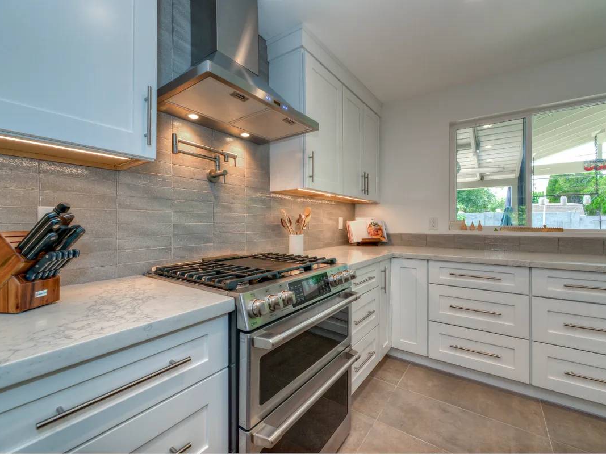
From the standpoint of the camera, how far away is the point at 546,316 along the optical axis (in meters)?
1.66

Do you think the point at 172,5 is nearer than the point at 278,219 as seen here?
Yes

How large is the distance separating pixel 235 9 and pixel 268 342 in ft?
5.36

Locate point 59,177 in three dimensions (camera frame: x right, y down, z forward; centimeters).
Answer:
(-95, -19, 109)

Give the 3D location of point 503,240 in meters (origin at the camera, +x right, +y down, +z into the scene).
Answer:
(1.71, 0.12, 2.31)

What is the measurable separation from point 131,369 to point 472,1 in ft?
7.62

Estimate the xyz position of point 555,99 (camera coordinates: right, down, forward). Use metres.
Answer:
(2.01, -1.02, 2.15)

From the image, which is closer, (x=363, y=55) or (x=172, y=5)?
(x=172, y=5)

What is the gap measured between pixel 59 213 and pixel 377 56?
2.18 metres

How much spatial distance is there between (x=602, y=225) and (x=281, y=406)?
2.63 metres

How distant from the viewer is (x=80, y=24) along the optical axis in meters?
0.88

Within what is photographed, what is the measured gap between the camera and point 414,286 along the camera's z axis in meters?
2.12

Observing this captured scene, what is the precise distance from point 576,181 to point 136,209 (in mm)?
3075

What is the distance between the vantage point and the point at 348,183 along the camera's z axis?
230cm

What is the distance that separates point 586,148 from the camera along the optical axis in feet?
6.93

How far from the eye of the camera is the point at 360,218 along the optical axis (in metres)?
2.90

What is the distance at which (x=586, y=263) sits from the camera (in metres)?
1.58

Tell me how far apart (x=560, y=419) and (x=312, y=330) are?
164 cm

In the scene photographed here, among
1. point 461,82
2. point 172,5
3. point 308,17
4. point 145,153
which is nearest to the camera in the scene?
point 145,153

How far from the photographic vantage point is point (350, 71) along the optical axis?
2.27 metres

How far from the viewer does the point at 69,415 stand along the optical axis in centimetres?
61

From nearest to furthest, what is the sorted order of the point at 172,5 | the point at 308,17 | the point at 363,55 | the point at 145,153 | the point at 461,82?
the point at 145,153
the point at 172,5
the point at 308,17
the point at 363,55
the point at 461,82
